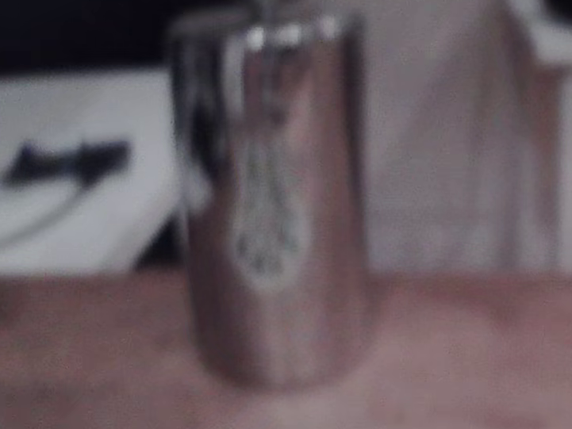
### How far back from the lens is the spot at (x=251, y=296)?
42.7 centimeters

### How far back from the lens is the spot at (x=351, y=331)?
44.8 centimeters

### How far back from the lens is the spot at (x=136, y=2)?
114.6 centimeters

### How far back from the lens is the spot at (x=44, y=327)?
50.2 centimeters

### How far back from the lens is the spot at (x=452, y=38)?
137.9 centimeters

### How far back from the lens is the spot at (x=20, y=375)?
46.6 centimeters

